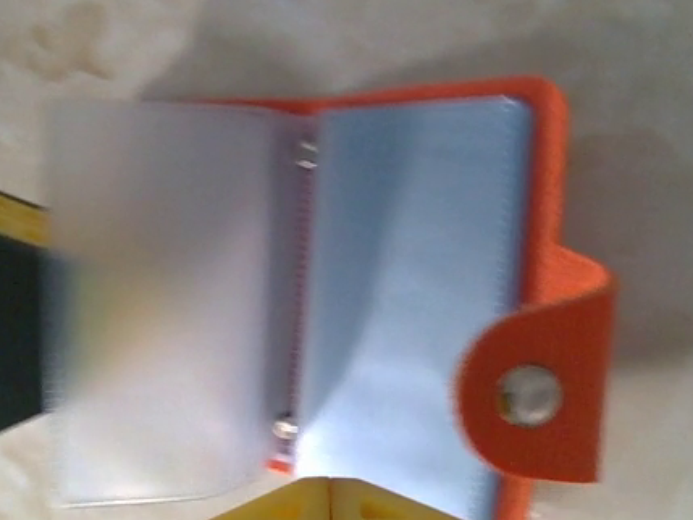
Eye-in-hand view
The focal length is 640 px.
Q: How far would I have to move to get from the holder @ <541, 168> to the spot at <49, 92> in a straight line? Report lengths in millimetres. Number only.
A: 181
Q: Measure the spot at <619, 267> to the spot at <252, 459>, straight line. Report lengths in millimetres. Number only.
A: 100
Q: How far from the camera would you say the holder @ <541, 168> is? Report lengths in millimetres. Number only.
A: 120
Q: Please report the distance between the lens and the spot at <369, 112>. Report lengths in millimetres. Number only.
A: 142
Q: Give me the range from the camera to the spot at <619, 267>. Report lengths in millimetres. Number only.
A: 136
